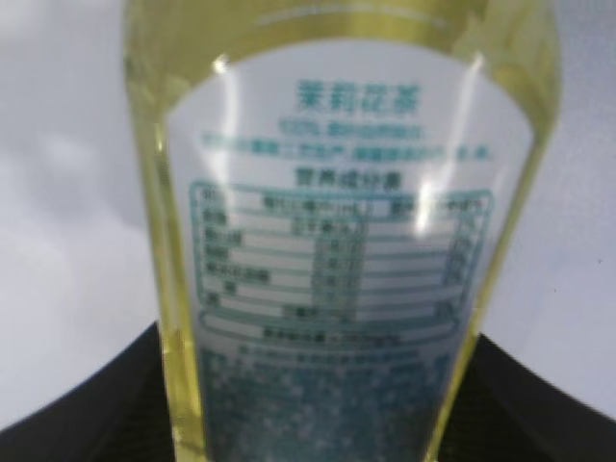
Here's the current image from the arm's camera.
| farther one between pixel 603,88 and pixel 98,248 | pixel 98,248 |
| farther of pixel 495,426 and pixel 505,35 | pixel 505,35 |
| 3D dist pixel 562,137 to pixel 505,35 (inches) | 1.2 |
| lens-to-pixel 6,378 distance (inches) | 6.4 |
